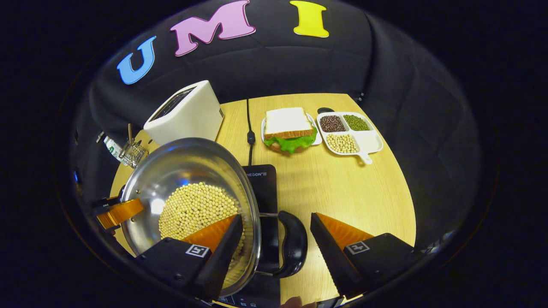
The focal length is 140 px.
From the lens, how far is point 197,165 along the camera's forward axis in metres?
0.21

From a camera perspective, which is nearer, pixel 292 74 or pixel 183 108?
pixel 183 108

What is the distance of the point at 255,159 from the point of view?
30.2 centimetres

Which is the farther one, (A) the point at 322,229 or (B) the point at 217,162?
(B) the point at 217,162

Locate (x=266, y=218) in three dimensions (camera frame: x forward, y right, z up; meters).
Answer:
(0.175, -0.012, -0.096)

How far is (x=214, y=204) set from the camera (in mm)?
193

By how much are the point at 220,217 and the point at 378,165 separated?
1.057ft

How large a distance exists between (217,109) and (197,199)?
0.30 m

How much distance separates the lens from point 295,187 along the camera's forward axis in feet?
0.81

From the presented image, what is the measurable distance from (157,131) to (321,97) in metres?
0.50

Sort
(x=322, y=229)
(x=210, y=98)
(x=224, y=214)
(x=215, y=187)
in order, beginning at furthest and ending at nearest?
(x=210, y=98)
(x=215, y=187)
(x=224, y=214)
(x=322, y=229)

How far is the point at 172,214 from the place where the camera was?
182 millimetres

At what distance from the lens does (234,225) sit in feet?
0.38

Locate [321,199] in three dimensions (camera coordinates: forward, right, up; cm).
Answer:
(22.1, 8.1, -8.4)

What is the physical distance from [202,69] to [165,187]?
0.58 meters

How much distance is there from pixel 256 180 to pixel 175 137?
19.8 cm

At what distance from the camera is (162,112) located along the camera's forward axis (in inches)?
9.29

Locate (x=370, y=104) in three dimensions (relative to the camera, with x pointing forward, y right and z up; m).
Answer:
(0.612, 0.563, 0.351)

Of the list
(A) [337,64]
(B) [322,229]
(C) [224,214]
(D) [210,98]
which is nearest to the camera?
(B) [322,229]

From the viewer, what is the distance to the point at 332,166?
259mm

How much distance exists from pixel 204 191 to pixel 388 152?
40.7 cm

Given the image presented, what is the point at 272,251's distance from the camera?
143 mm

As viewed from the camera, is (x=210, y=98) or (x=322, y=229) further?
(x=210, y=98)
